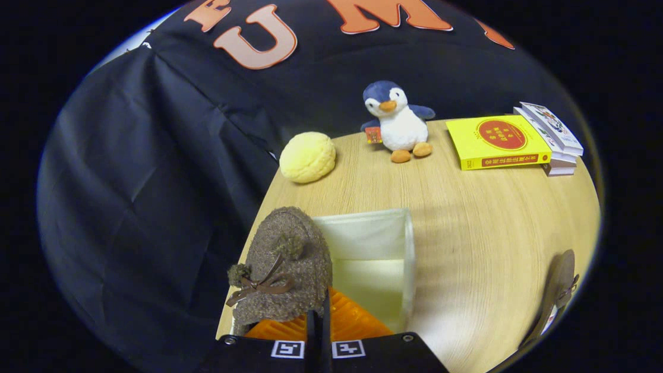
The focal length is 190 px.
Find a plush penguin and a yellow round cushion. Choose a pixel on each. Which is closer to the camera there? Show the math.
Plush penguin: pixel (401, 117), depth ≈ 35.7 cm
Yellow round cushion: pixel (306, 158), depth ≈ 46.1 cm
Depths: 35.7 < 46.1
Closer: plush penguin
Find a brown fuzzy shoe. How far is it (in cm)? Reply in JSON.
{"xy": [283, 277], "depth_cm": 12.2}
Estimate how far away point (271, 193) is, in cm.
60.0
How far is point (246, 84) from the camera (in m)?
0.593
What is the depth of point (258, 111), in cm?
74.5
